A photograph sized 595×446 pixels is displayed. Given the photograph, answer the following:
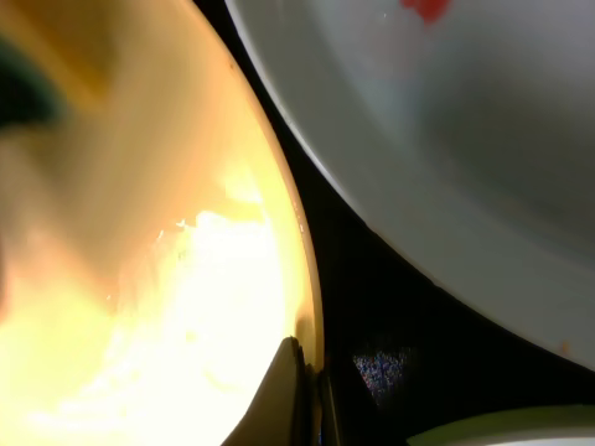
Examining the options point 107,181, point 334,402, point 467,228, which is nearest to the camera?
point 334,402

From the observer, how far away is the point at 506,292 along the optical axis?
82mm

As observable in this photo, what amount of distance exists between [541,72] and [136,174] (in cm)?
9.3

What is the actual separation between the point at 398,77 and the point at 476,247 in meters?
0.039

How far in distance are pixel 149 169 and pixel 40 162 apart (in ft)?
0.110

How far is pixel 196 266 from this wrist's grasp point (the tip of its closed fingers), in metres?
0.037

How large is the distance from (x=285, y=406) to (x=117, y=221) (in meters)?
0.072

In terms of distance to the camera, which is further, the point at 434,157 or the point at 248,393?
the point at 248,393

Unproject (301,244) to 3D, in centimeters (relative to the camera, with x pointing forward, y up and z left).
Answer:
(9.7, -0.5, -0.1)

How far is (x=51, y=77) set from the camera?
0.335 ft

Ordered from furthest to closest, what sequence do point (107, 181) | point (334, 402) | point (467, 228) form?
point (107, 181) → point (467, 228) → point (334, 402)

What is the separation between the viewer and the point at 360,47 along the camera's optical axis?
8.0cm

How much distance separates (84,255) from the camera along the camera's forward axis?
4.52 inches

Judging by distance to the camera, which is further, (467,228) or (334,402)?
(467,228)

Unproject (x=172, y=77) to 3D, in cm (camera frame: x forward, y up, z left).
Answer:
(9.5, 3.4, 2.9)

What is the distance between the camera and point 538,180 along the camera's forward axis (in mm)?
79

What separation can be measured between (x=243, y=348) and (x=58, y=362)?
0.064m

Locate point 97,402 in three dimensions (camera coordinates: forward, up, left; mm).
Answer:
(125, -56, 62)

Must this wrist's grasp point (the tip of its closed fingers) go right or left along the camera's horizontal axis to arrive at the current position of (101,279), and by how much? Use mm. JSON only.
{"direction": "left", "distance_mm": 57}

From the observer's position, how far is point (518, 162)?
7.9 cm

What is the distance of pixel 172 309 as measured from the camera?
112mm

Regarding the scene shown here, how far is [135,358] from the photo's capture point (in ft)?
0.389

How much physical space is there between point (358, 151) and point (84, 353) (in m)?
0.103

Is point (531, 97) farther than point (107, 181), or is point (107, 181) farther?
point (107, 181)

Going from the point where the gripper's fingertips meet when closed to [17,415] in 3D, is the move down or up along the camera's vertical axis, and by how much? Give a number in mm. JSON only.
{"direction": "down", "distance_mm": 30}

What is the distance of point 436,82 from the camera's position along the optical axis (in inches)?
3.06

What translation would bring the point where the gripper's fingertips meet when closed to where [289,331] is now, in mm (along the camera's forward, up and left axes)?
(7, 7, 3)
